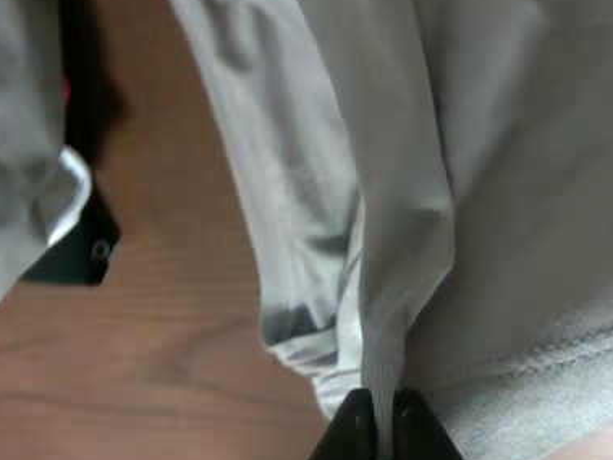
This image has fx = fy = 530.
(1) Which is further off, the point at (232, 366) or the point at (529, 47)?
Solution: The point at (232, 366) sits farther back.
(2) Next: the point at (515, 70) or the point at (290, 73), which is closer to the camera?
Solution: The point at (515, 70) is nearer the lens.
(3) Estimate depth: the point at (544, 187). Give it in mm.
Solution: I'd estimate 154 millimetres.
